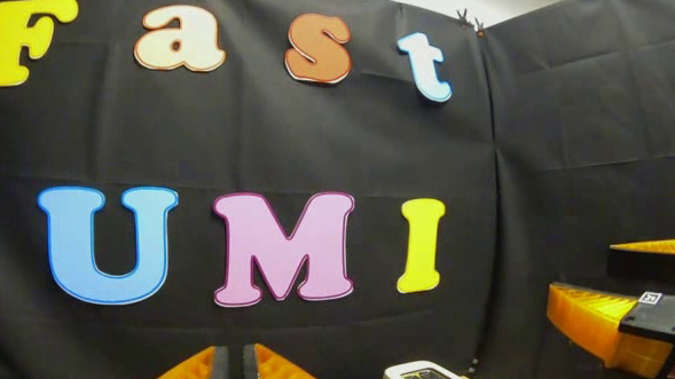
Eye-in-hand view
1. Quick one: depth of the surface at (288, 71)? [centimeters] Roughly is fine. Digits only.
91
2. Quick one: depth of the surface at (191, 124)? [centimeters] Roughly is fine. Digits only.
79
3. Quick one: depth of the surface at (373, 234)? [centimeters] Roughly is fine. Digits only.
96
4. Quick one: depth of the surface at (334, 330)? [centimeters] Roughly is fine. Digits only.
90
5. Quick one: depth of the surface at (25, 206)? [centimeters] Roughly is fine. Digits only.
59
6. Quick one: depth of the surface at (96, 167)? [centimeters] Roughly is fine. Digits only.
68
